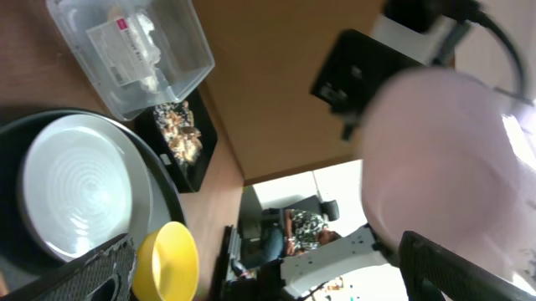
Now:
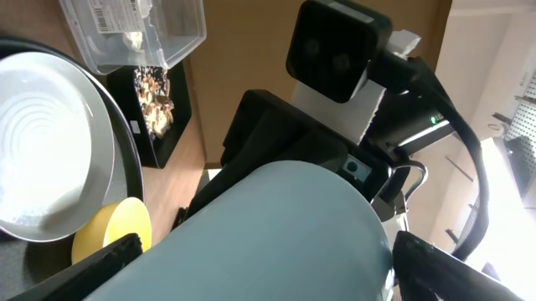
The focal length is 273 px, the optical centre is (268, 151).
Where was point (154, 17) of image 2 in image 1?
[165, 60]
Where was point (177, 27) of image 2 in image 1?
[190, 62]
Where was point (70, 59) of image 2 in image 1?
[99, 114]
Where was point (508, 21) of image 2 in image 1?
out of view
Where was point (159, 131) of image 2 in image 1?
[190, 159]
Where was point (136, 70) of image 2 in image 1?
[159, 109]
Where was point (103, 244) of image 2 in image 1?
[152, 266]
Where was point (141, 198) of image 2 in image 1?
[182, 222]
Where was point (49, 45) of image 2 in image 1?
[81, 107]
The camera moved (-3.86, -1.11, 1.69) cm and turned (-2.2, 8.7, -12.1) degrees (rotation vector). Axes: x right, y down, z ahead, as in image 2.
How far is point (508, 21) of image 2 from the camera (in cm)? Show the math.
Match in image 1: out of view, so can't triangulate
Depth by eye ≈ 243.4 cm
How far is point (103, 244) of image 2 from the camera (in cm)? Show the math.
Match in image 1: (152, 266)
Lens distortion: small
Without the rotation = (152, 266) rotated by (2.2, -8.7, 12.1) degrees = (79, 230)
Parallax in x = 79 - 103 = -24 px
Pixels from centre = 79 - 268 = -189 px
Depth = (focal length * move right - pixels from centre * move ahead) / parallax = (273 * (-3.86) - (-189) * 1.69) / (-24) = (-1053.78 - (-319.41)) / (-24) = -734.37 / (-24) = 30.6 cm
